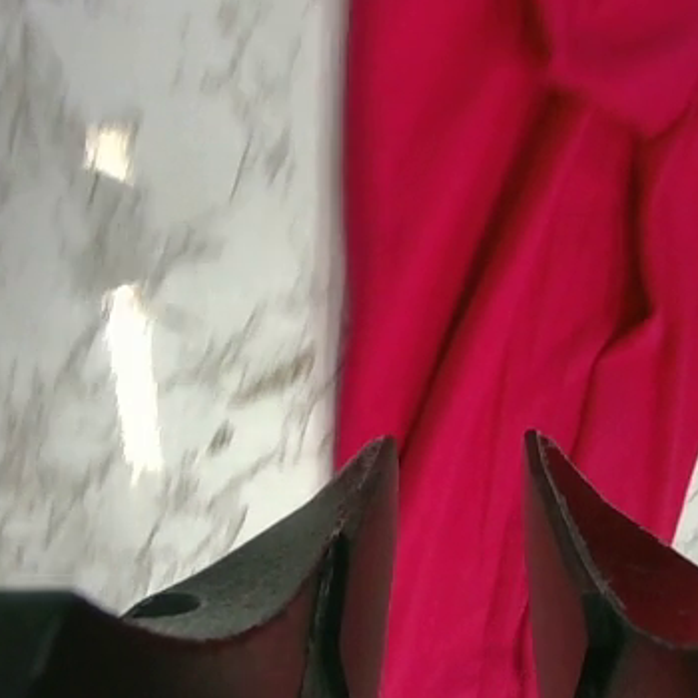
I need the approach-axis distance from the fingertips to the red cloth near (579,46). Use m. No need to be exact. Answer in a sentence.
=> The along-axis distance from the fingertips to the red cloth works out to 0.13 m.
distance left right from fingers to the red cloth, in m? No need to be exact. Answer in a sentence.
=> Measured sideways from the fingers, the position of the red cloth is 0.03 m to the right.
